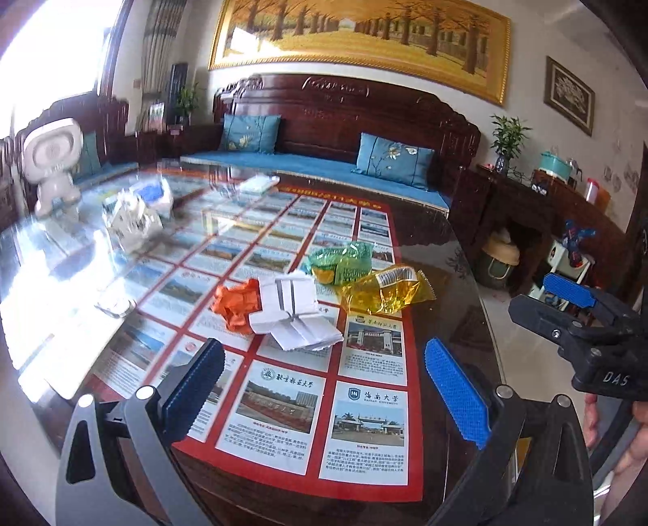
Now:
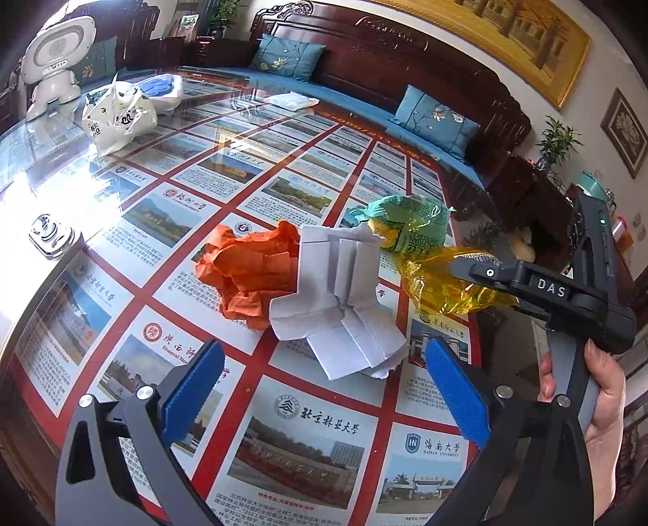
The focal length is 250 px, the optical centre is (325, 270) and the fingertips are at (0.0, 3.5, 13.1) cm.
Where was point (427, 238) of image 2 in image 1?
[358, 270]
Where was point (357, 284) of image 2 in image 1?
[298, 304]
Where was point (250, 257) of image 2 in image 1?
[236, 297]
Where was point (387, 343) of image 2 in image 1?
[322, 333]
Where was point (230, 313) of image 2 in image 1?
[231, 326]
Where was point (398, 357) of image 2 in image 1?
[332, 340]
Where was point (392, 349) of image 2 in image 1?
[325, 336]
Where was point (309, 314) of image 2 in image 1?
[271, 322]
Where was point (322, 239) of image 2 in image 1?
[272, 282]
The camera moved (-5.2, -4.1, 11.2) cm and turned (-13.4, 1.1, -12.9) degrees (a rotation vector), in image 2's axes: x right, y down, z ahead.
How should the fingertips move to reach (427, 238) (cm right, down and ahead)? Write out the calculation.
Match in image 1: (358, 270)
Lens distortion: too large to triangulate
Depth by eye ≈ 21.6 cm
Right of the camera ≈ 9.5 cm
Down from the camera ≈ -3.0 cm
From the fingertips = (right, down, depth) − fingertips = (9.5, -3.0, 21.6) − (0.0, 3.5, 13.1) = (9.5, -6.5, 8.5) cm
Between the fingers? no
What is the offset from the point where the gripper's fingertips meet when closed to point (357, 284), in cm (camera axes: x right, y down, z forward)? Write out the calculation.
Match in image 1: (298, 304)
Lens distortion: small
Corrected for the turn = (298, 304) rotated by (13.4, -1.1, 12.9) degrees = (293, 238)
Shift in x = 293 − 357 = -64 px
Pixels from centre = 293 − 325 = -32 px
Depth = (focal length × move right − pixels from centre × move ahead) ÷ shift = (250 × (-5.2) − (-32) × 11.2) ÷ (-64) = (-1300 − (-358.4)) ÷ (-64) = -941.6 ÷ (-64) = 14.7 cm
Right of the camera = (x − centre x) × depth ÷ focal length = (357 − 325) × 14.7 ÷ 250 = 1.9 cm
Down from the camera = (y − centre y) × depth ÷ focal length = (284 − 270) × 14.7 ÷ 250 = 0.8 cm
From the fingertips = (right, down, depth) − fingertips = (1.9, 0.8, 14.7) − (0.0, 3.5, 13.1) = (1.9, -2.7, 1.6) cm
Between the fingers? no
